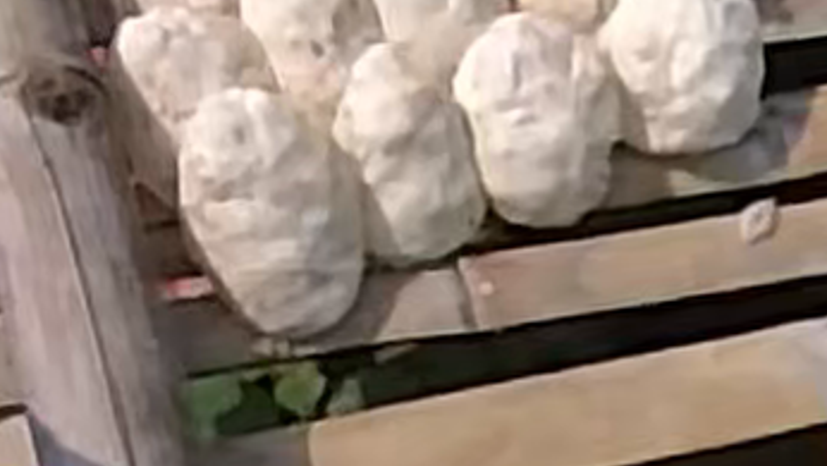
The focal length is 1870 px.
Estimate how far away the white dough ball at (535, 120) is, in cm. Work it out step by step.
Edge pixels: (535, 13), (535, 229)
True size ≈ 8.9 cm
Size in pixels = 229 − 13 = 216 px
Distance = focal length × true size / size in pixels = 1870 × 8.9 / 216 = 77.1 cm
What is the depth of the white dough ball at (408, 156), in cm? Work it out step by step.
Edge pixels: (370, 47), (443, 260)
True size ≈ 9.1 cm
Size in pixels = √((443 − 370)² + (260 − 47)²) = 225 px
Distance = focal length × true size / size in pixels = 1870 × 9.1 / 225 = 75.6 cm
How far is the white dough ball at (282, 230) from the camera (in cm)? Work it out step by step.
Edge pixels: (273, 92), (273, 342)
True size ≈ 9.8 cm
Size in pixels = 342 − 92 = 250 px
Distance = focal length × true size / size in pixels = 1870 × 9.8 / 250 = 73.3 cm
